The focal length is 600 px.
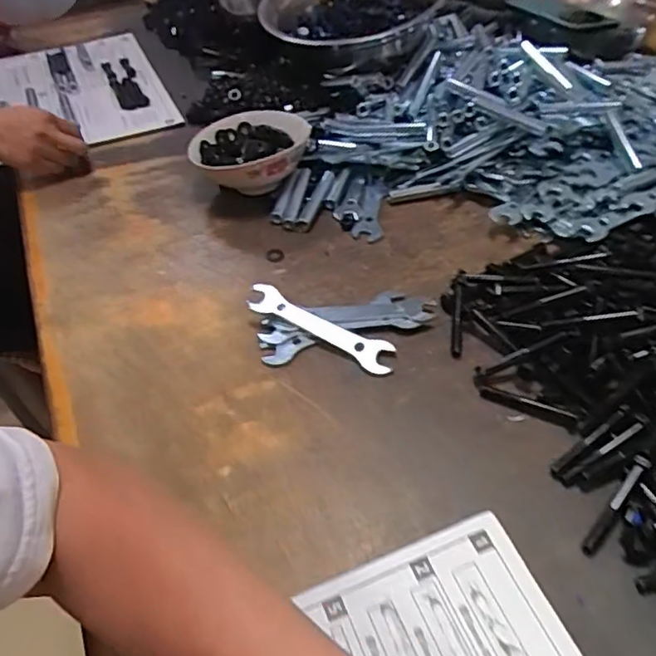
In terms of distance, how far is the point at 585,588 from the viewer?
40.2cm

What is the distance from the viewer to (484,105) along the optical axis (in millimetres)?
730

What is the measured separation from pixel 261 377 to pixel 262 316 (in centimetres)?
6.8

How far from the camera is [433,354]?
550mm

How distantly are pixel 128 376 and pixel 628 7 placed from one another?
100.4 cm

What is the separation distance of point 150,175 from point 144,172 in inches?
0.55

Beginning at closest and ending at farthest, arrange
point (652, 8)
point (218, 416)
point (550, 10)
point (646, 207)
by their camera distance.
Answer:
point (218, 416) → point (646, 207) → point (652, 8) → point (550, 10)

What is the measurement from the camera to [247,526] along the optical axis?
1.461 feet

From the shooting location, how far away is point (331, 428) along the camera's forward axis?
500 mm

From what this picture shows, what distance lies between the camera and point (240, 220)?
0.710 metres

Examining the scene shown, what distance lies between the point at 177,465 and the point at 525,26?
2.919ft

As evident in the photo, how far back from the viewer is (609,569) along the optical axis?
0.409m

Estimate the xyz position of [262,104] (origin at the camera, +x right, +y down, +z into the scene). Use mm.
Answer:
(-85, -293, 785)

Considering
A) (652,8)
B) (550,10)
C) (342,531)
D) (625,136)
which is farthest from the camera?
(550,10)

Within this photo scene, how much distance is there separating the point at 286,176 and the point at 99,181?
25.2 centimetres

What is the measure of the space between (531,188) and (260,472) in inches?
17.71

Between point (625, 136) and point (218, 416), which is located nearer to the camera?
point (218, 416)

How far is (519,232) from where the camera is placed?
669mm

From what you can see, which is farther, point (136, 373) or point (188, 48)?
point (188, 48)

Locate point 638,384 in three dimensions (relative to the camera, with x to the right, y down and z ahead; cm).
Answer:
(24.4, 4.5, 47.2)

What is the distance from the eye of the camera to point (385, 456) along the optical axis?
0.482m

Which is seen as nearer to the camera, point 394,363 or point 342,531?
point 342,531

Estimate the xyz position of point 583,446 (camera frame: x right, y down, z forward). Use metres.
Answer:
(0.198, 0.092, 0.464)
